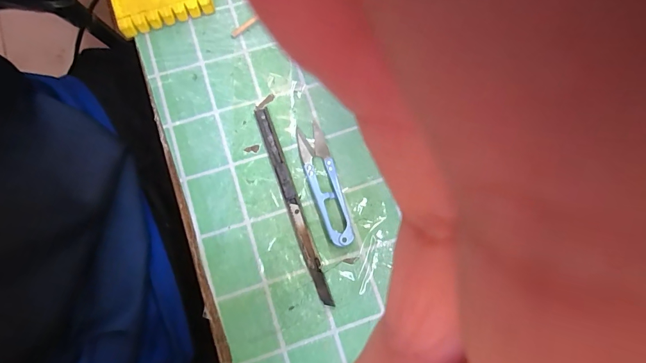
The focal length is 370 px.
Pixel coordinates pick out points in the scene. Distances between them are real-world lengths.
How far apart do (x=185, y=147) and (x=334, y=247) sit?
144 mm

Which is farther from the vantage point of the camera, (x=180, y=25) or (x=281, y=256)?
(x=180, y=25)

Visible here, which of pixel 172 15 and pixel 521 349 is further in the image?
pixel 521 349

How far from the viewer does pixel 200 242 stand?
283mm

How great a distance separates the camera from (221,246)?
0.28 metres

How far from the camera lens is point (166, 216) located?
385 millimetres

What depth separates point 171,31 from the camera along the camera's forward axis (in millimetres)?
322

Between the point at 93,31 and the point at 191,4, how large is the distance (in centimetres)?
23.4

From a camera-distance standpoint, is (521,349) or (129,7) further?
(521,349)

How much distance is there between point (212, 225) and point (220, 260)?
29 millimetres

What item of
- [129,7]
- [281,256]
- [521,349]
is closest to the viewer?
[281,256]

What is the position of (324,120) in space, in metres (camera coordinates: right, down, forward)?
(0.001, -0.050, 0.307)

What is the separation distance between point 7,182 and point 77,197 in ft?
0.14

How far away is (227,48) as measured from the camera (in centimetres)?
31.9

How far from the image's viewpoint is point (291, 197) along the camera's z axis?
0.29 meters

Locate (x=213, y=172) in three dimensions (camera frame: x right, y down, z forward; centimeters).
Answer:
(-8.7, -0.7, 29.4)

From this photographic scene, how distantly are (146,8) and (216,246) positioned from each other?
20.8 cm

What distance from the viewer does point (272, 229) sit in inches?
11.20

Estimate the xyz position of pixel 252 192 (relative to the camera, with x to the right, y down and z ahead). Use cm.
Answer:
(-5.6, 0.8, 29.2)

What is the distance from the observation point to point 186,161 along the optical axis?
11.66 inches

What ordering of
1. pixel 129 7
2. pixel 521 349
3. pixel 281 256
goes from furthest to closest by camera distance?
pixel 521 349 > pixel 129 7 > pixel 281 256

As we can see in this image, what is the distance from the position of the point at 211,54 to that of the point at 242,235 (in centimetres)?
15.8

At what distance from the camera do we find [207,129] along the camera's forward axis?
0.991 feet
